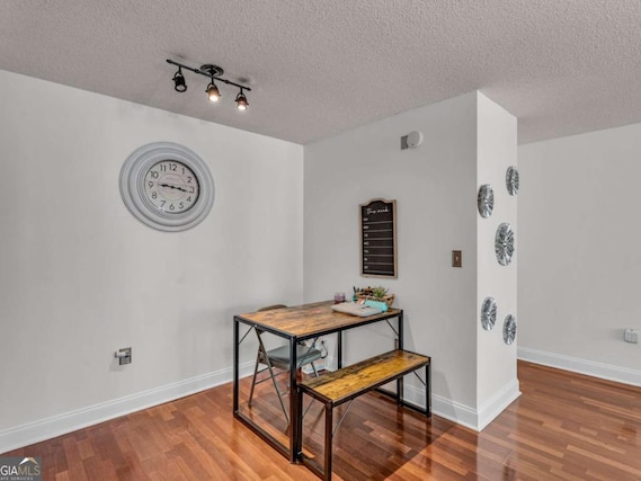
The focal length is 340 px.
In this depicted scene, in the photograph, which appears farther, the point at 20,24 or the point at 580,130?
the point at 580,130

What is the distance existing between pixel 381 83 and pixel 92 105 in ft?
6.97

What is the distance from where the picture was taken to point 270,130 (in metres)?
3.39

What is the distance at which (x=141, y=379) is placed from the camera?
2.81m

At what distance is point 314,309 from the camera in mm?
2995

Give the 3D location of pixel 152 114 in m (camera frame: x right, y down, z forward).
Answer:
(-1.38, -1.04, 2.87)

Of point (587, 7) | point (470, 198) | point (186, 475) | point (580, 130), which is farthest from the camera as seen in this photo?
point (580, 130)

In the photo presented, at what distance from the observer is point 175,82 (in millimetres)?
2320

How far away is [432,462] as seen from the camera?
2048 mm

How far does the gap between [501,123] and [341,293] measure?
6.63ft

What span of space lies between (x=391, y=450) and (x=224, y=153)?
2.79 m

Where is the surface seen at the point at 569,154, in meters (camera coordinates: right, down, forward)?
(2.56, -0.88, 3.44)

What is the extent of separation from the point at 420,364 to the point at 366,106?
80.2 inches

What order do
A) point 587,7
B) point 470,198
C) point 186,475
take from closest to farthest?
point 587,7 < point 186,475 < point 470,198

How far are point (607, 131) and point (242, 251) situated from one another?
371cm

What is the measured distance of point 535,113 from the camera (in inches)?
112

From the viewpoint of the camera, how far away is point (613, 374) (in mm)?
3180

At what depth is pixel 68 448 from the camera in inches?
89.2

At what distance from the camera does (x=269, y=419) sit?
8.46ft

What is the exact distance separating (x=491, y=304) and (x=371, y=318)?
0.92 m

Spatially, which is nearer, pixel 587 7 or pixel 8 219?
pixel 587 7

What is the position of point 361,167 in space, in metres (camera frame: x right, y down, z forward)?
(0.39, -0.70, 3.26)

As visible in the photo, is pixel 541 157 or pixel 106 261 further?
pixel 541 157
